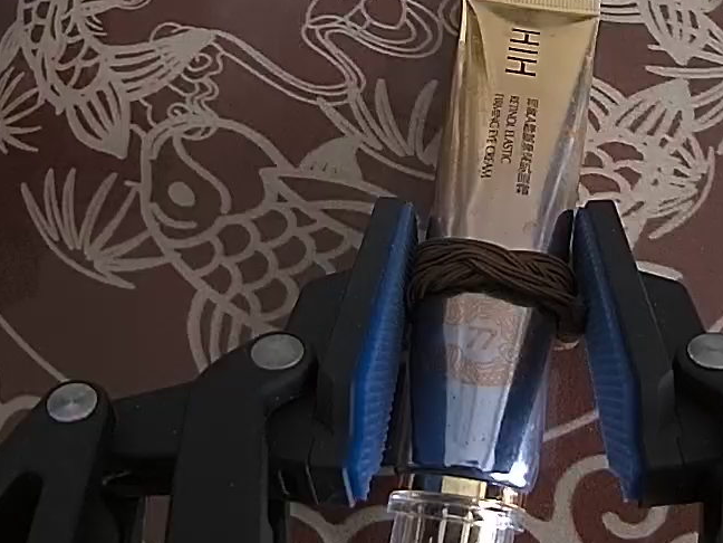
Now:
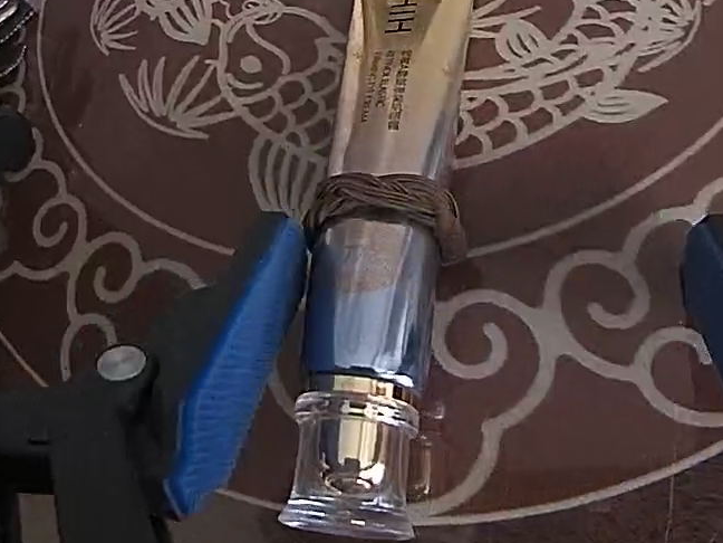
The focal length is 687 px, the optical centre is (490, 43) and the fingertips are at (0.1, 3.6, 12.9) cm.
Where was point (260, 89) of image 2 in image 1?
[194, 231]
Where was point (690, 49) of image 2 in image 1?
[704, 210]
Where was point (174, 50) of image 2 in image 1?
[86, 161]
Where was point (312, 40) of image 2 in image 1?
[256, 171]
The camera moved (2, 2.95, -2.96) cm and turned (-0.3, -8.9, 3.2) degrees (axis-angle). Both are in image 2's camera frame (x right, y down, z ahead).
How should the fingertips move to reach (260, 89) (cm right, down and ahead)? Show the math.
In image 1: (194, 231)
Lens distortion: too large to triangulate
Estimated depth ~ 16.7 cm
Right of the camera ~ -5.8 cm
Down from the camera ~ 1.2 cm
From the fingertips = (right, down, depth) - fingertips = (-5.8, 1.2, 16.7) - (0.1, 3.6, 12.9) = (-5.9, -2.4, 3.8) cm
If I closed now, would that point be between the fingertips? no
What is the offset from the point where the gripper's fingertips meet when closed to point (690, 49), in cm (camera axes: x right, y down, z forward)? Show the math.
In image 1: (704, 210)
Lens distortion: noticeable, but triangulation still works here
Corrected for the turn = (704, 210) rotated by (0.3, 8.9, -3.2) degrees = (837, 201)
Disparity in y = 201 - 49 = 152 px
Pixels from centre = 201 - 43 = 158 px
Depth = (focal length * move down - pixels from centre * move ahead) / disparity = (687 * 2.95 - 158 * (-2.96)) / 152 = (2026.65 - (-467.68)) / 152 = 2494.33 / 152 = 16.4 cm
Right of the camera = (x - centre x) * depth / focal length = (690 - 490) * 16.4 / 687 = 4.8 cm
Down from the camera = (y - centre y) * depth / focal length = (49 - 43) * 16.4 / 687 = 0.1 cm
From the fingertips = (right, down, depth) - fingertips = (4.8, 0.1, 16.4) - (0.1, 3.6, 12.9) = (4.7, -3.5, 3.5) cm
If I closed now, would that point be between the fingertips? no
